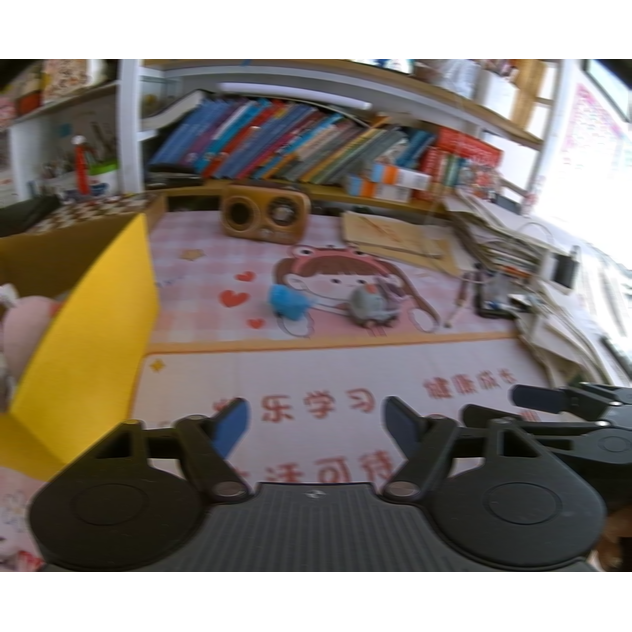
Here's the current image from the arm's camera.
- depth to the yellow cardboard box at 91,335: 15.3 cm
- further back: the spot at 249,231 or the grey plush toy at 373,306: the spot at 249,231
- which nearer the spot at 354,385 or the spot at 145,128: the spot at 354,385
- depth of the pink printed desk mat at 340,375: 27.4 cm
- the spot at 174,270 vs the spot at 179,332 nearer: the spot at 179,332
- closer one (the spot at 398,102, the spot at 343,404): the spot at 343,404
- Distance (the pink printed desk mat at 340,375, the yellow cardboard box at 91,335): 21.3 cm
